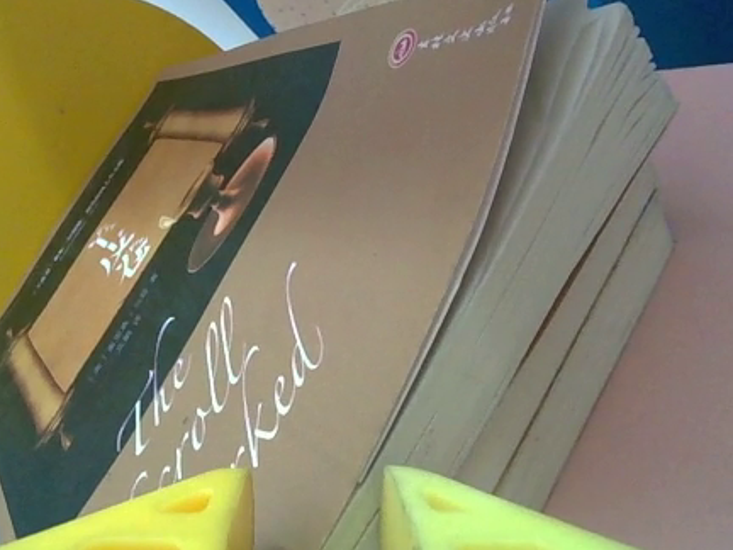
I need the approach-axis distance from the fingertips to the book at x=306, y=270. 3.9 centimeters
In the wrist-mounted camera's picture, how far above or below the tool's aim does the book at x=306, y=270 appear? 1.6 centimeters up
